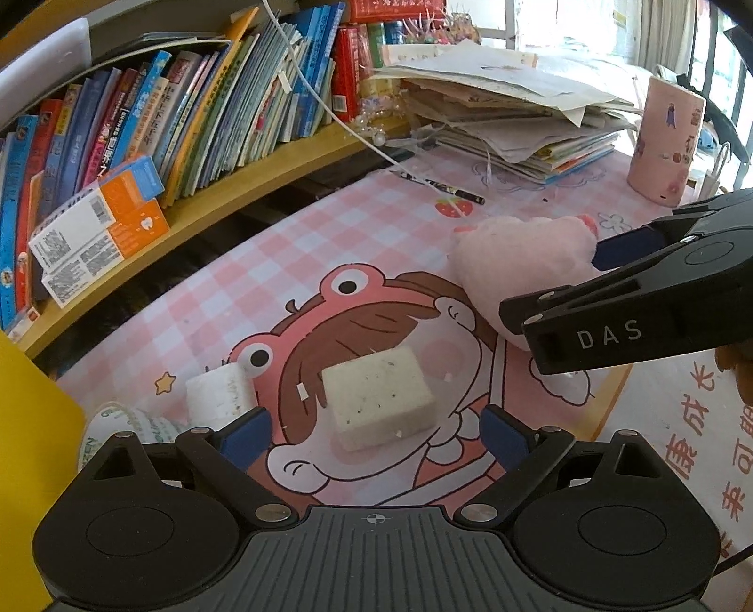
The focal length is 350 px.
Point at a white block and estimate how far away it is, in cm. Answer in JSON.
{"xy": [380, 398], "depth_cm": 17.3}
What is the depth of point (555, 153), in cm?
32.3
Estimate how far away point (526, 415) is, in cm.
18.7
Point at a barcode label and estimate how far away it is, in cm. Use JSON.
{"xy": [100, 209], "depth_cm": 23.3}
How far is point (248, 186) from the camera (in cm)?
33.6
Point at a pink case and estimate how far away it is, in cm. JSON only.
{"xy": [652, 171], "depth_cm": 30.8}
